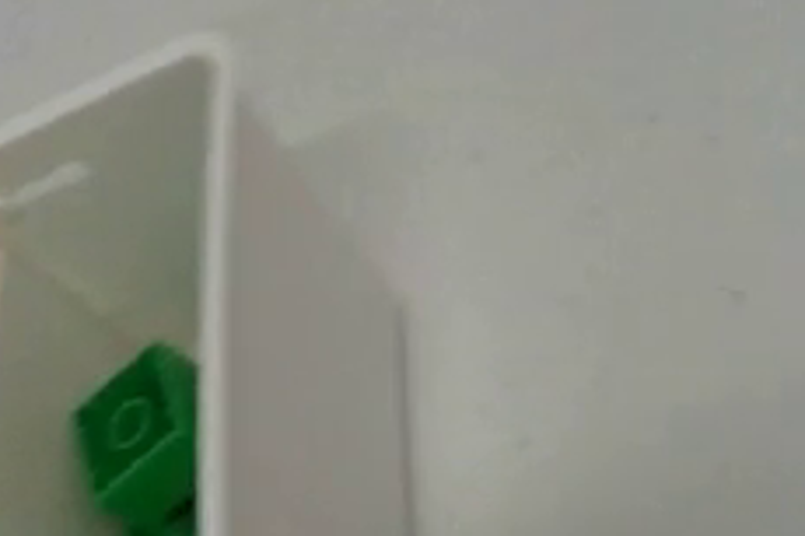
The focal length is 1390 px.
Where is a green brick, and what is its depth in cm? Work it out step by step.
Location: (138, 422)
Edge pixels: (133, 362), (133, 523)
Apparent size = 523 - 362 = 161 px
Physical size: about 4.0 cm
Depth = focal length * physical size / apparent size = 1390 * 4.0 / 161 = 34.5 cm
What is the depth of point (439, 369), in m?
0.348
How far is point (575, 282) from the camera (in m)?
0.339
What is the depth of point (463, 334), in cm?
34.9
